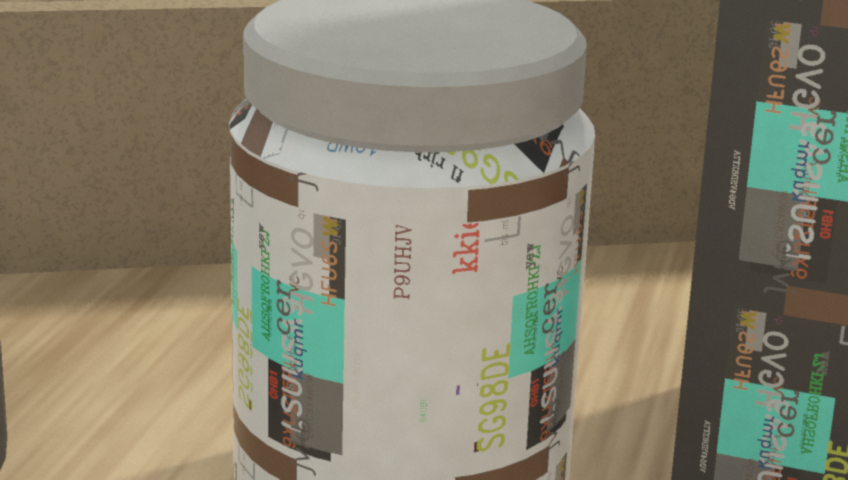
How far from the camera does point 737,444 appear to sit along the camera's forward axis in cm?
36.1

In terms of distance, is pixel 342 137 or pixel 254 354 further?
pixel 254 354

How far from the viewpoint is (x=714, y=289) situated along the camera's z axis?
0.350 meters

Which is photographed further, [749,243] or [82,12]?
[82,12]

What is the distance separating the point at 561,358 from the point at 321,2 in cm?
8.6

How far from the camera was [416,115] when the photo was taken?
0.989ft

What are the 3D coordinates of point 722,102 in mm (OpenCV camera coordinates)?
(59, -27, 335)

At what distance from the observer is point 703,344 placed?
35.5 cm

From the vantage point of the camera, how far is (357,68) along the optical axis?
0.302m

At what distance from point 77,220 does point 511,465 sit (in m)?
0.185

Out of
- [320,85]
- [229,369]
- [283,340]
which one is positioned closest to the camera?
[320,85]

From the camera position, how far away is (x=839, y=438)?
35.2cm

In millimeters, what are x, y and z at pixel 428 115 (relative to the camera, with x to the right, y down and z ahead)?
(1, -22, 302)

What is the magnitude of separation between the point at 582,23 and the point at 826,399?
0.163 metres

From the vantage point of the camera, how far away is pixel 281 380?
0.329 meters

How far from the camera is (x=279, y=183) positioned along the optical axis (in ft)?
1.029

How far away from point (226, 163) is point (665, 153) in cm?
12.9
